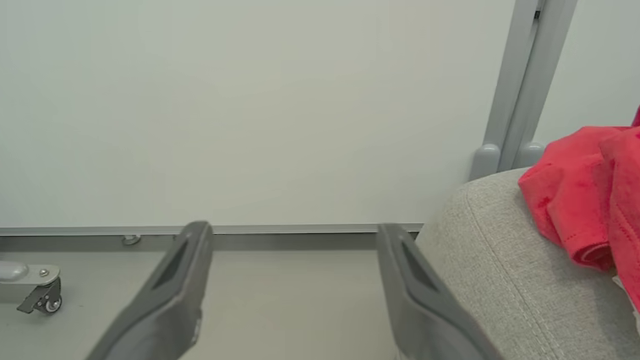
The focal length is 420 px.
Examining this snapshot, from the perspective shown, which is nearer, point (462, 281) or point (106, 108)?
point (462, 281)

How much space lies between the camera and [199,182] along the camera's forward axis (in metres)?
0.714

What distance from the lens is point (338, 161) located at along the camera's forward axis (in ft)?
2.302

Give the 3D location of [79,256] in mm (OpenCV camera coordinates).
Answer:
(-500, 159, 804)

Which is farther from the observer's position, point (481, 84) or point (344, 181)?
point (344, 181)

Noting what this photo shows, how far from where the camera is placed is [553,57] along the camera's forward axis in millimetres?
628

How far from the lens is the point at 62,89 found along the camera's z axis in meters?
0.616

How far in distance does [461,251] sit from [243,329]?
1.383ft

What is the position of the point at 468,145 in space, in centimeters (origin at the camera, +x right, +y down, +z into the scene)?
(23.8, -5.4, 69.5)

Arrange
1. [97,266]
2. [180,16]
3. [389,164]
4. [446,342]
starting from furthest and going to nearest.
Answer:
[97,266]
[389,164]
[180,16]
[446,342]

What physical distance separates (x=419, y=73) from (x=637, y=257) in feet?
1.452

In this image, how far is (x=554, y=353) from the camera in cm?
25.9

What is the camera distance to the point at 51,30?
0.571m

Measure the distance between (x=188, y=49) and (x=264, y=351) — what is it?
1.544 feet

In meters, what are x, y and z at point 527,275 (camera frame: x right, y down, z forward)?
(0.148, 0.069, 0.307)

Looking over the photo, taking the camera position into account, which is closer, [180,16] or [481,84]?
[180,16]

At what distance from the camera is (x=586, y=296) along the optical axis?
278 millimetres

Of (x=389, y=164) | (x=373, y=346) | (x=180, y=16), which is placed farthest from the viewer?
(x=389, y=164)

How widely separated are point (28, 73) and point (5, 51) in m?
0.042

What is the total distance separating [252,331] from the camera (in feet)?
2.136

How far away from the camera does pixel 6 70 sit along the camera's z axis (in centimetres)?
59.5

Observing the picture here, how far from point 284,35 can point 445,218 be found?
1.142 feet

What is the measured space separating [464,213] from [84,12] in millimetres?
565
